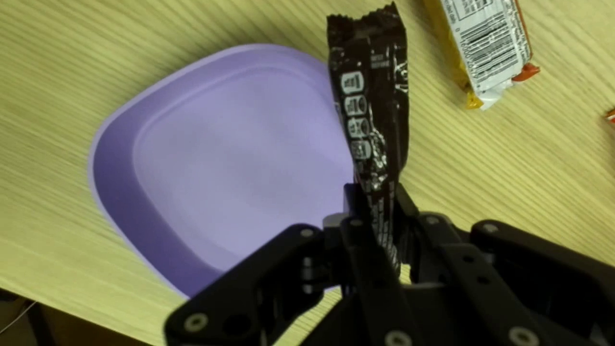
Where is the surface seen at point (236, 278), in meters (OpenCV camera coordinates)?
(-0.021, 0.030, 0.098)

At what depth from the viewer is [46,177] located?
0.830ft

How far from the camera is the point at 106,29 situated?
0.21 metres

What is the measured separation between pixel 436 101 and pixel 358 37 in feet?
0.43

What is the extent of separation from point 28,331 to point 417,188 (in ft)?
5.18

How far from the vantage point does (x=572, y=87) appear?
0.23 metres

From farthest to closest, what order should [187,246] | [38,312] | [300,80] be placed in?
[38,312]
[187,246]
[300,80]

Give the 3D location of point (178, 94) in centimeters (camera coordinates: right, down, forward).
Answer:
(-8.4, -4.7, 22.2)

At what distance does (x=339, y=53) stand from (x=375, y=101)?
0.02 metres

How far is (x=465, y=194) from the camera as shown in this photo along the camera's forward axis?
10.55 inches

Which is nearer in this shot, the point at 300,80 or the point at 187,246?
the point at 300,80

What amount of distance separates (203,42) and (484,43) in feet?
0.54

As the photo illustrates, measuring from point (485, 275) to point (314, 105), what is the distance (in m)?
0.17

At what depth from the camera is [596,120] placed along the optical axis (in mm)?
244

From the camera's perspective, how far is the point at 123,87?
0.743ft

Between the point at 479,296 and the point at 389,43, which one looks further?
the point at 389,43

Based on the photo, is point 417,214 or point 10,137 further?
point 10,137

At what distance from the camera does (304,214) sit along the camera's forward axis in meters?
0.27

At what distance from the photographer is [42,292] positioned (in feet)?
0.99

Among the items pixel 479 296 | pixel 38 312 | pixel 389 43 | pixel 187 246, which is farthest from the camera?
pixel 38 312

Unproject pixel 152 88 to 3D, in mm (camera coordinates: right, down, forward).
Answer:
(-89, -45, 197)

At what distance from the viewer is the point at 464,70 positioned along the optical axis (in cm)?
20.5

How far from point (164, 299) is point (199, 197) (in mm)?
113
